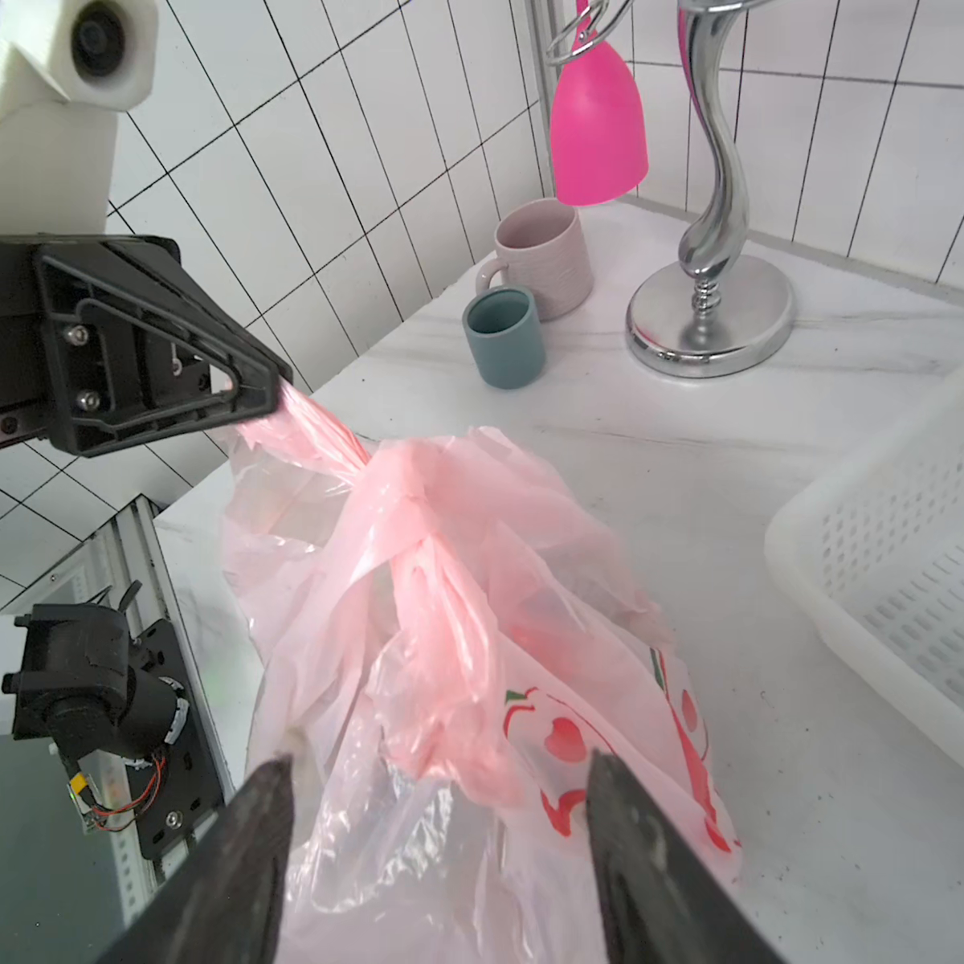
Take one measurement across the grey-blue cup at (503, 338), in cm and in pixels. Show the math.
Actual size ~ 7.1 cm
Opposite edges: (469, 347), (540, 329)
Apparent size = sqrt((540 - 469)**2 + (347 - 329)**2) = 73 px
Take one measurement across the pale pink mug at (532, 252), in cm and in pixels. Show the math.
Actual size ~ 11.6 cm
Opposite edges: (495, 236), (593, 278)
Apparent size = sqrt((593 - 495)**2 + (278 - 236)**2) = 107 px
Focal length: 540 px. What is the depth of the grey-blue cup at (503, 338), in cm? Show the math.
Depth = focal length * actual size / apparent size = 540 * 7.1 / 73 = 52.5 cm
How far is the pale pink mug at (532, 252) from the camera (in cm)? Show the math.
Depth = focal length * actual size / apparent size = 540 * 11.6 / 107 = 58.5 cm
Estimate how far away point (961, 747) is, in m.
0.23
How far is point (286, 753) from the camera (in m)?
0.17
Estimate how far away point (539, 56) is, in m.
0.69
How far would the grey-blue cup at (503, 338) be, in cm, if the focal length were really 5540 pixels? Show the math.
Depth = focal length * actual size / apparent size = 5540 * 7.1 / 73 = 538.8 cm
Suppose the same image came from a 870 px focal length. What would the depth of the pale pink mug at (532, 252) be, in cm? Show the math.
Depth = focal length * actual size / apparent size = 870 * 11.6 / 107 = 94.3 cm
